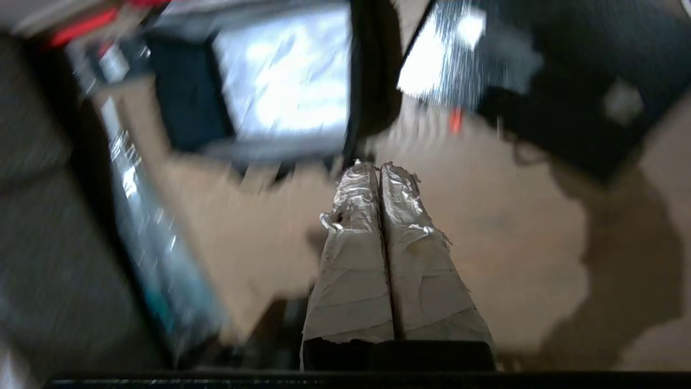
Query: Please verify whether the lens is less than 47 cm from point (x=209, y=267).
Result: No.
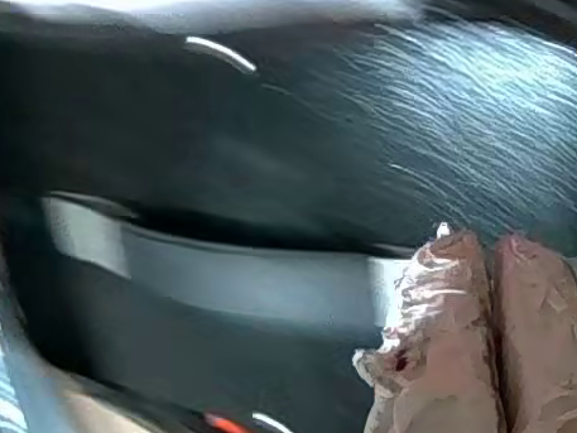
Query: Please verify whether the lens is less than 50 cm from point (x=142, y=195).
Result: Yes.
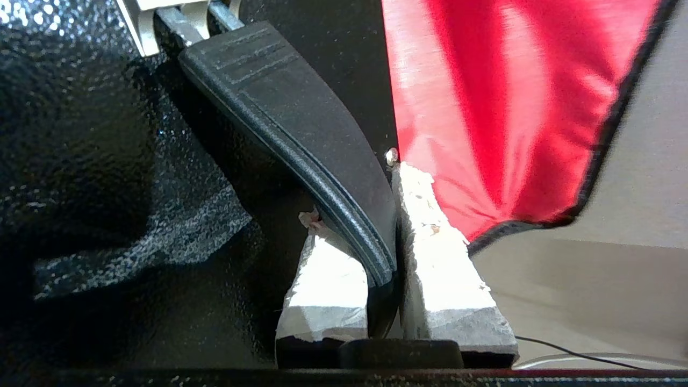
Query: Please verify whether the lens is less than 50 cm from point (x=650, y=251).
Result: Yes.
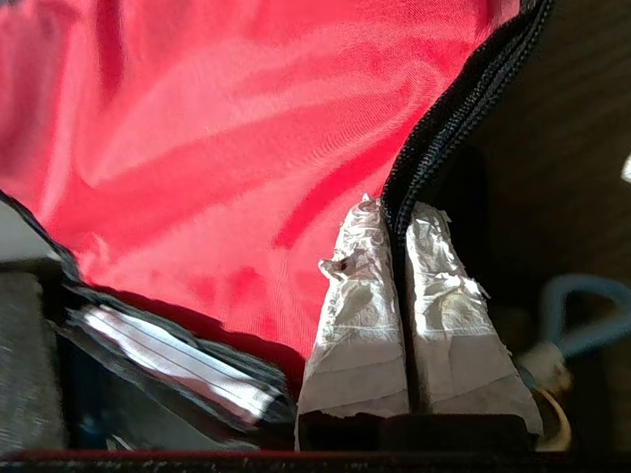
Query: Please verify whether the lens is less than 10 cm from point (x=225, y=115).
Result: No.
